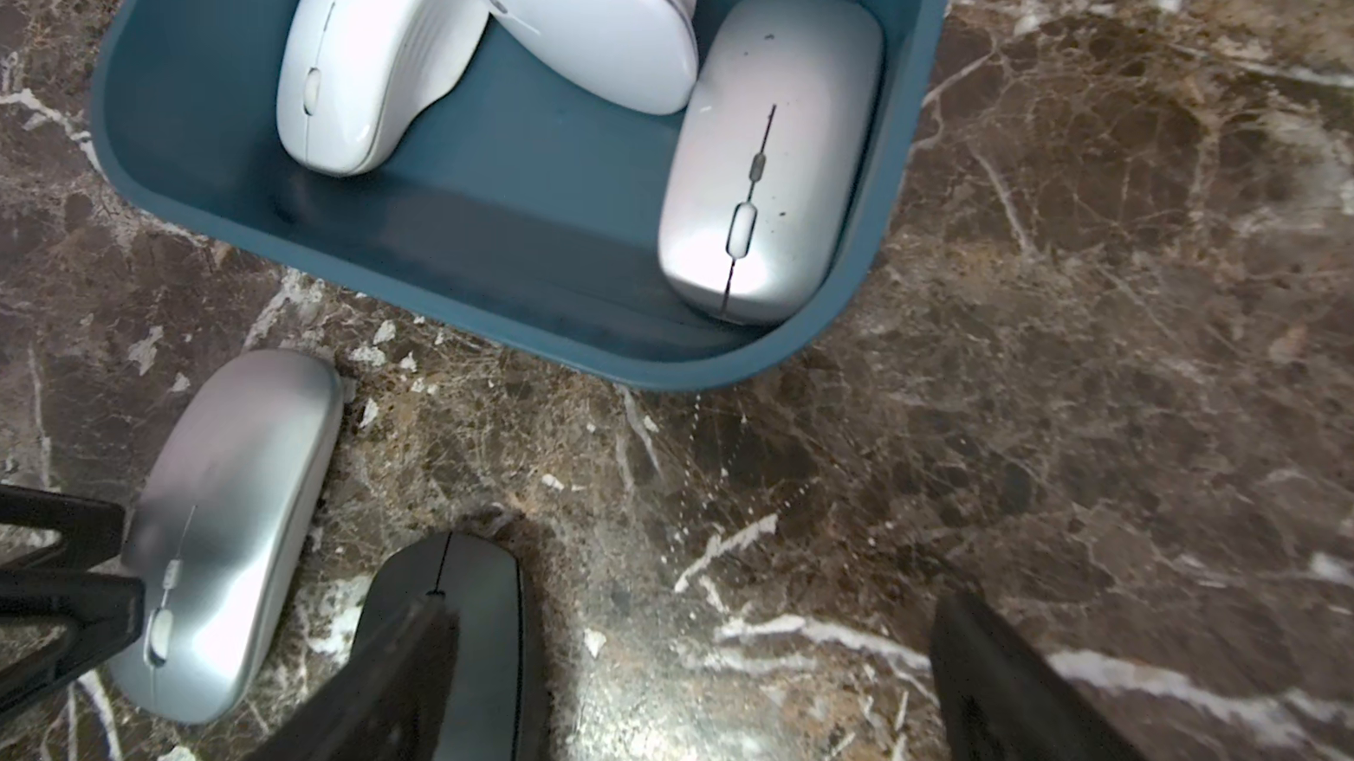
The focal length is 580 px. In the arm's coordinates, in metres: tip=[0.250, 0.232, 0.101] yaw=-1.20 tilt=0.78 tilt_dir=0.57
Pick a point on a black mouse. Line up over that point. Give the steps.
Black mouse: pixel (491, 743)
Where the gripper would land: (742, 566)
Gap right in the image ~ -0.066 m
Gap up in the image ~ -0.041 m
Image right, in the arm's axes = (cos(yaw), sin(yaw)) = (cos(-1.20), sin(-1.20)) = (0.362, -0.932)
Image up, in the arm's axes = (-sin(yaw), cos(yaw)) = (0.932, 0.362)
Move = gap right * image right + gap up * image up = -0.066 * (0.362, -0.932) + (-0.041) * (0.932, 0.362) = (-0.062, 0.047) m
Target = tip + move = (0.250, 0.232) + (-0.062, 0.047) = (0.188, 0.279) m
Distance to move = sqrt((-0.062)**2 + 0.047**2) = 0.078 m
Lined up already (within 0.02 m)? 0.078 >= 0.02, so no
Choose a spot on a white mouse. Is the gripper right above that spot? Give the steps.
White mouse: pixel (387, 22)
Where the gripper would land: (742, 566)
Gap right in the image ~ -0.120 m
Gap up in the image ~ 0.172 m
Image right, in the arm's axes = (cos(yaw), sin(yaw)) = (cos(-1.20), sin(-1.20)) = (0.362, -0.932)
Image up, in the arm's axes = (-sin(yaw), cos(yaw)) = (0.932, 0.362)
Move = gap right * image right + gap up * image up = -0.120 * (0.362, -0.932) + 0.172 * (0.932, 0.362) = (0.117, 0.174) m
Target = tip + move = (0.250, 0.232) + (0.117, 0.174) = (0.367, 0.406) m
Distance to move = sqrt(0.117**2 + 0.174**2) = 0.210 m
Lined up (within 0.02 m)? 0.210 >= 0.02, so no
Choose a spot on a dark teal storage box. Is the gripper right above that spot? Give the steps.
Dark teal storage box: pixel (496, 230)
Where the gripper would land: (742, 566)
Gap right in the image ~ -0.089 m
Gap up in the image ~ 0.108 m
Image right, in the arm's axes = (cos(yaw), sin(yaw)) = (cos(-1.20), sin(-1.20)) = (0.362, -0.932)
Image up, in the arm's axes = (-sin(yaw), cos(yaw)) = (0.932, 0.362)
Move = gap right * image right + gap up * image up = -0.089 * (0.362, -0.932) + 0.108 * (0.932, 0.362) = (0.068, 0.122) m
Target = tip + move = (0.250, 0.232) + (0.068, 0.122) = (0.318, 0.354) m
Distance to move = sqrt(0.068**2 + 0.122**2) = 0.140 m
Lined up (within 0.02 m)? 0.140 >= 0.02, so no
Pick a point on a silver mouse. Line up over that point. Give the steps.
Silver mouse: pixel (219, 523)
Where the gripper would land: (742, 566)
Gap right in the image ~ -0.167 m
Gap up in the image ~ 0.010 m
Image right, in the arm's axes = (cos(yaw), sin(yaw)) = (cos(-1.20), sin(-1.20)) = (0.362, -0.932)
Image up, in the arm's axes = (-sin(yaw), cos(yaw)) = (0.932, 0.362)
Move = gap right * image right + gap up * image up = -0.167 * (0.362, -0.932) + 0.010 * (0.932, 0.362) = (-0.051, 0.159) m
Target = tip + move = (0.250, 0.232) + (-0.051, 0.159) = (0.199, 0.391) m
Distance to move = sqrt((-0.051)**2 + 0.159**2) = 0.167 m
Lined up already (within 0.02 m)? 0.167 >= 0.02, so no
